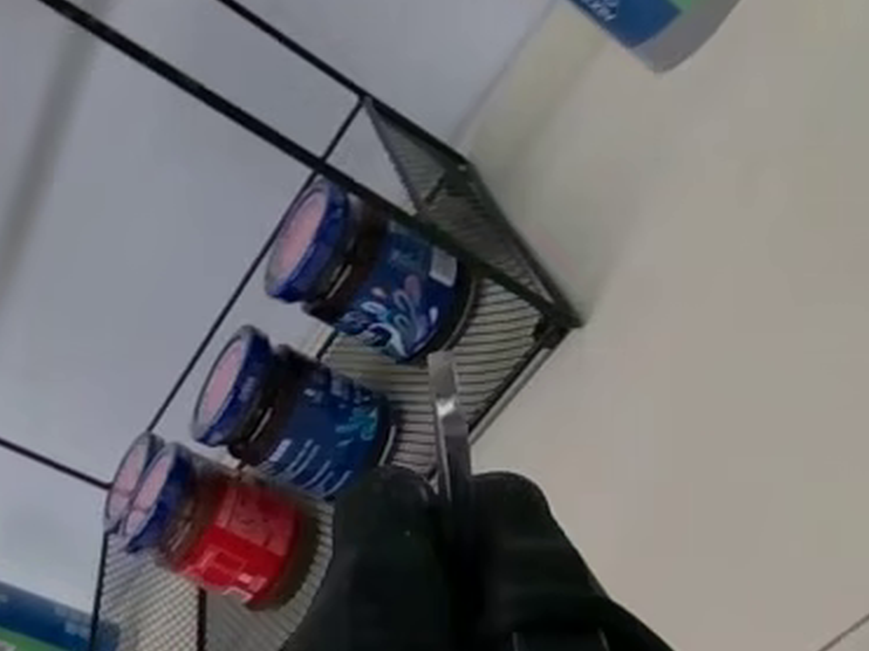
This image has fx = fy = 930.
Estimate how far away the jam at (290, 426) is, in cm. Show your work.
Actual size: about 5.4 cm
Edges: (267, 473), (323, 365)
Apparent size = sqrt((323 - 267)^2 + (473 - 365)^2) = 122 px
Distance = focal length * actual size / apparent size = 930 * 5.4 / 122 = 41.2 cm
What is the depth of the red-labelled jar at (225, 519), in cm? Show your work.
Actual size: about 5.5 cm
Edges: (196, 585), (244, 478)
Apparent size = sqrt((244 - 196)^2 + (585 - 478)^2) = 117 px
Distance = focal length * actual size / apparent size = 930 * 5.5 / 117 = 43.7 cm
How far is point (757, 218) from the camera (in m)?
0.28
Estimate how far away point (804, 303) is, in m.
0.25
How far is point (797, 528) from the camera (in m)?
0.22
